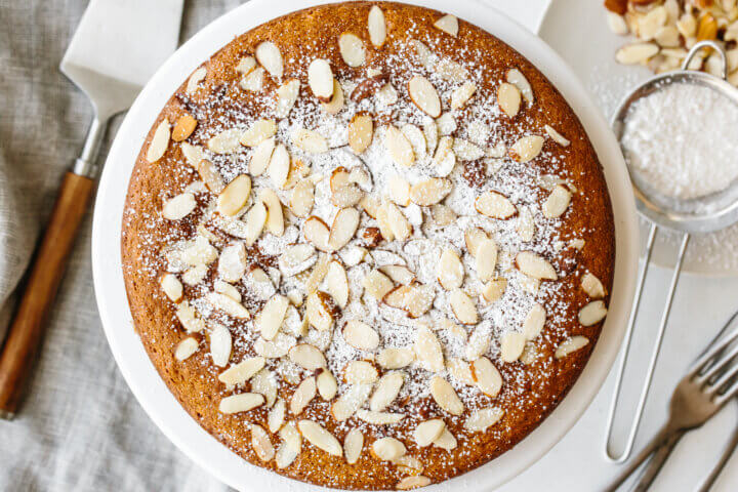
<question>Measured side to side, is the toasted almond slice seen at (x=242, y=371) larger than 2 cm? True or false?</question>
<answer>False</answer>
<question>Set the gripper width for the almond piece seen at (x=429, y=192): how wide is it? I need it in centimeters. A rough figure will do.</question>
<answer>1</answer>
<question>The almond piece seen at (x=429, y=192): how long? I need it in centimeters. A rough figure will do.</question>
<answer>2</answer>
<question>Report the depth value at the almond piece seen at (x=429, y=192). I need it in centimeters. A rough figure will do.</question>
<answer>44</answer>
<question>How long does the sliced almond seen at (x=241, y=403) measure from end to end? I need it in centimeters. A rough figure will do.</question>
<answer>2</answer>
